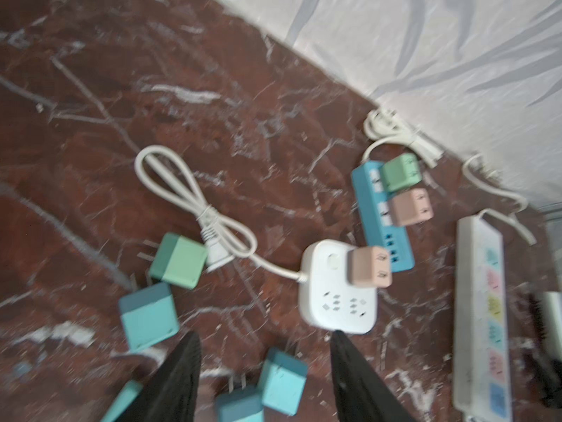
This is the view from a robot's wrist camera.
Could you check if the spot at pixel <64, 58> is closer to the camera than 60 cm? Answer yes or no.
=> Yes
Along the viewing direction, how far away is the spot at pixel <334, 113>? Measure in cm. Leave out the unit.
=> 42.9
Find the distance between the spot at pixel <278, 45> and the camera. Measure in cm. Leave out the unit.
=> 41.5
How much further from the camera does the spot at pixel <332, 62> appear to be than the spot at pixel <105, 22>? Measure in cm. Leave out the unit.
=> 18.1
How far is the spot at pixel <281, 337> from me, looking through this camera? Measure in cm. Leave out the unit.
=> 27.8
